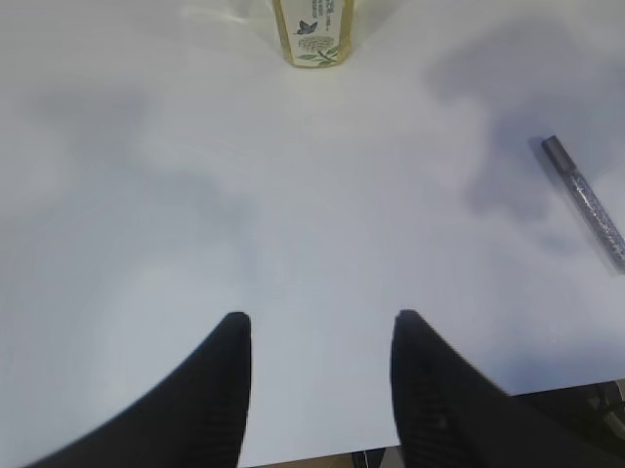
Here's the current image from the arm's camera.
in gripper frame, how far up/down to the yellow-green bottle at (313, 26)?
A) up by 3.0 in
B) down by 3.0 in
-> A
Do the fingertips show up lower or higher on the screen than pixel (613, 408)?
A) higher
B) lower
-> A
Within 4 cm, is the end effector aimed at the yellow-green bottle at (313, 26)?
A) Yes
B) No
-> B
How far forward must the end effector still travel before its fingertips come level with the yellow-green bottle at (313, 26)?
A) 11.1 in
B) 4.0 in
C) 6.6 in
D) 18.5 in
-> A
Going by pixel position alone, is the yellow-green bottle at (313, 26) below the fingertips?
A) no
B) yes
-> A
